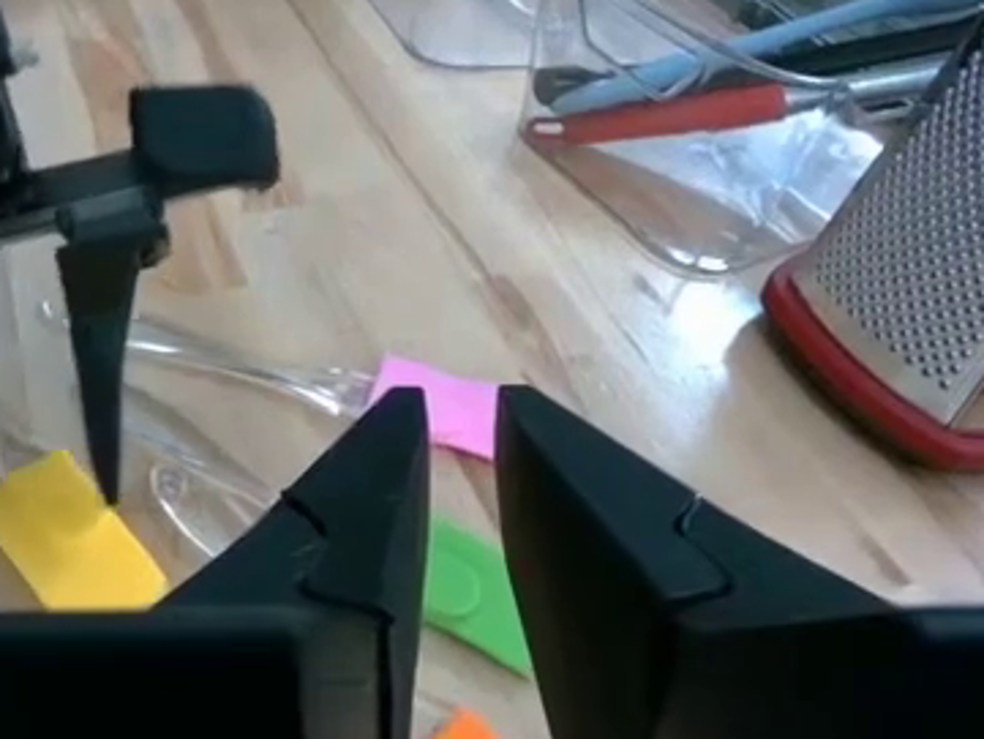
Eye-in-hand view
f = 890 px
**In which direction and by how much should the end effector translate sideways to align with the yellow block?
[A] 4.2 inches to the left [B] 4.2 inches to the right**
[A]

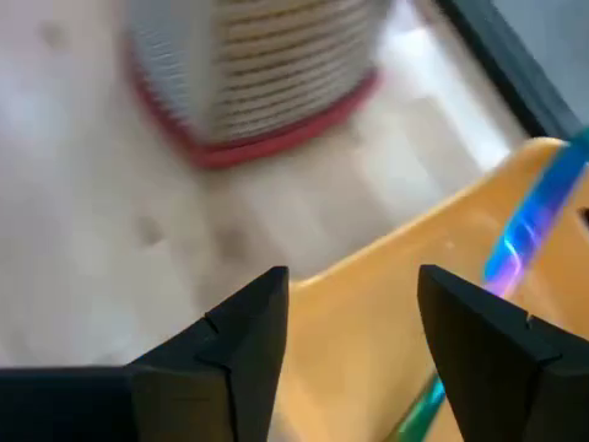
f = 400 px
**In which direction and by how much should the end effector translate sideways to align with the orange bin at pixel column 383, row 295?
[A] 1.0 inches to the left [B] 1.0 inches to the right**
[B]

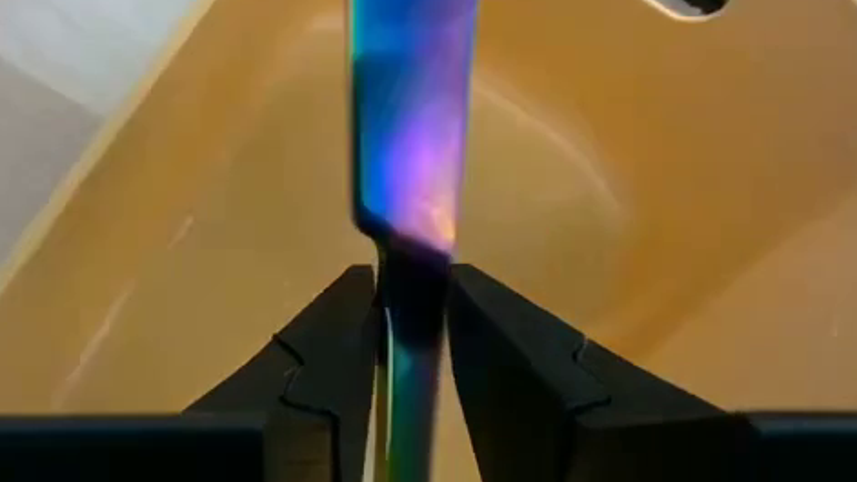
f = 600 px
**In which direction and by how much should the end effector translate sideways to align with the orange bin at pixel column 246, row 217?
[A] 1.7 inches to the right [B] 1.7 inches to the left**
[B]

